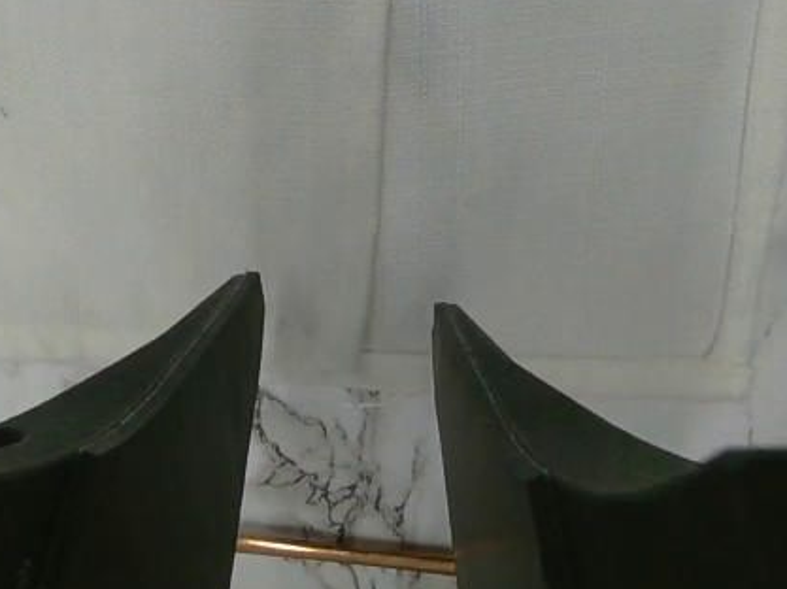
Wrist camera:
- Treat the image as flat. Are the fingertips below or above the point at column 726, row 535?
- The fingertips appear above the point at column 726, row 535 in the image.
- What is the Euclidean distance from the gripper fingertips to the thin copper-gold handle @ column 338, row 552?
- 8.2 centimeters away.
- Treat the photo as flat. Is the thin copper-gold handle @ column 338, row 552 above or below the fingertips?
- In the photo, the thin copper-gold handle @ column 338, row 552 is below the fingertips.
